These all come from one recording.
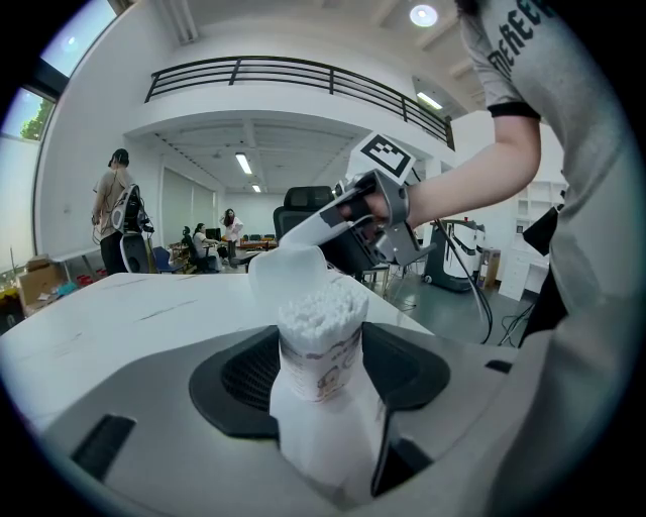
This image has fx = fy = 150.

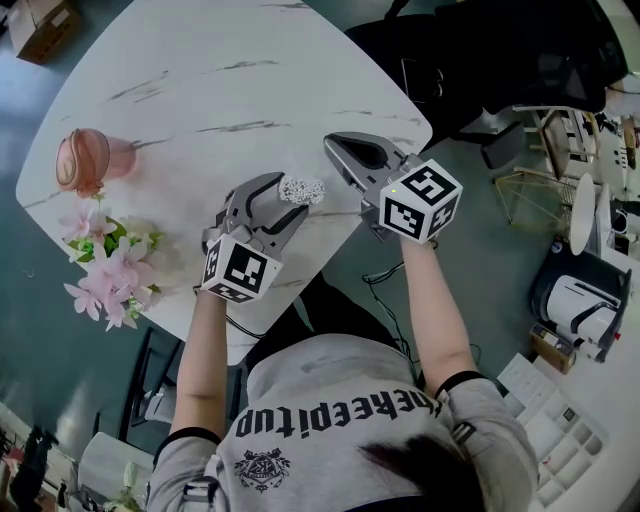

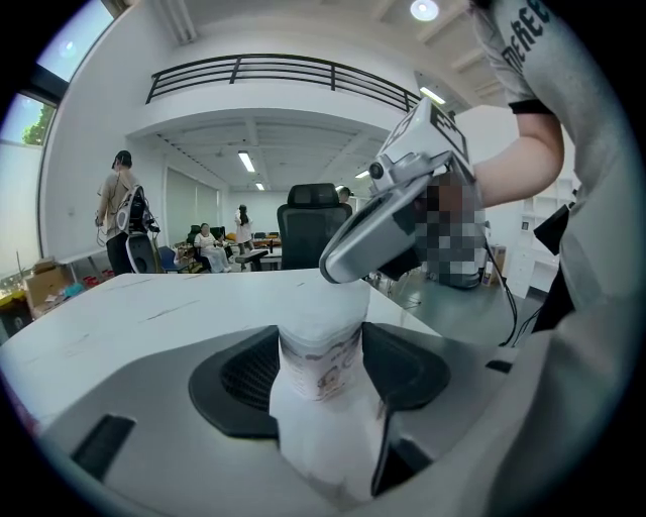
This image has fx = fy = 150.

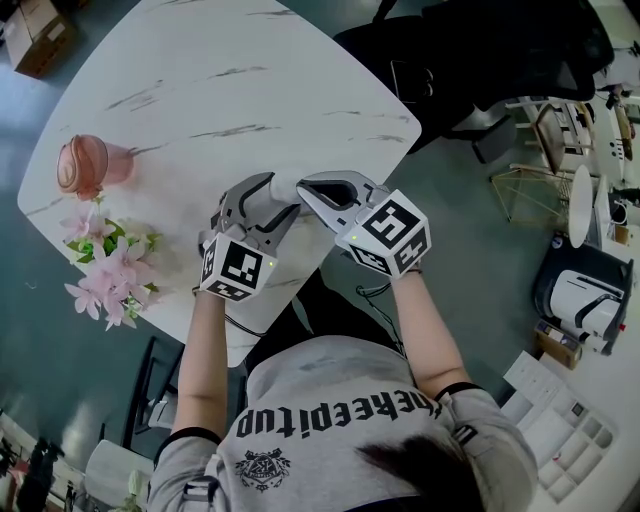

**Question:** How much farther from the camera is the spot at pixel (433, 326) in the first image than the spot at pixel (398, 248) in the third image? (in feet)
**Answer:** 3.7 feet

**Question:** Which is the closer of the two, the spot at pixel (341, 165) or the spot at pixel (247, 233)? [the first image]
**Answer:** The spot at pixel (341, 165)

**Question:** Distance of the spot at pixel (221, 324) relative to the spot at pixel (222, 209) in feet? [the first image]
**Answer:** 17.1 feet

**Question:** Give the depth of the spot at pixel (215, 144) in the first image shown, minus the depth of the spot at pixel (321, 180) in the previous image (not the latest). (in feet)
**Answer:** -7.0 feet

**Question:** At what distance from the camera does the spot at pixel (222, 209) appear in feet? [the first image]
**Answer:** 13.8 feet

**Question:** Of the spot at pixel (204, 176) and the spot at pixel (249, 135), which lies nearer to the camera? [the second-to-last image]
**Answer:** The spot at pixel (249, 135)

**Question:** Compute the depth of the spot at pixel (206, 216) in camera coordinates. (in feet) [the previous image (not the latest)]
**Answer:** 12.6 feet

